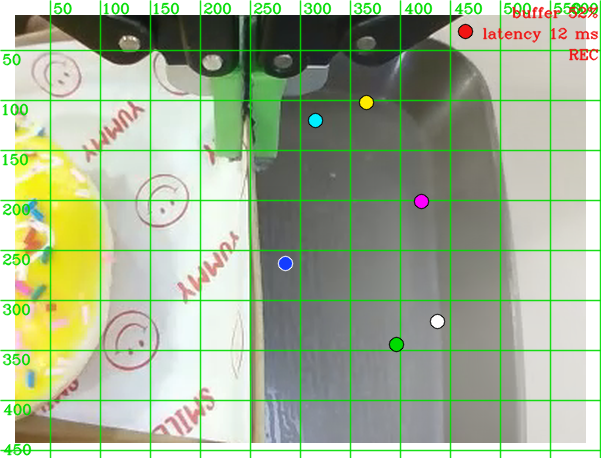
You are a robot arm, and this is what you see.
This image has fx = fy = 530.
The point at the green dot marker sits 38.6 cm from the camera.
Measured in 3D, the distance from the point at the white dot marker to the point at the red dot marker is 31.1 cm.
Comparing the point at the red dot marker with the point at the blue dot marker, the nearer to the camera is the point at the blue dot marker.
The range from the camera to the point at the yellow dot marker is 45.6 cm.
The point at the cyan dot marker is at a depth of 43.8 cm.
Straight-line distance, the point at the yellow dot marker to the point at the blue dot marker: 16.5 cm.
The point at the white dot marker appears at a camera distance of 39.6 cm.
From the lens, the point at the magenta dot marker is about 43.1 cm away.
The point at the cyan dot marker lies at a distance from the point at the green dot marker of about 19.2 cm.
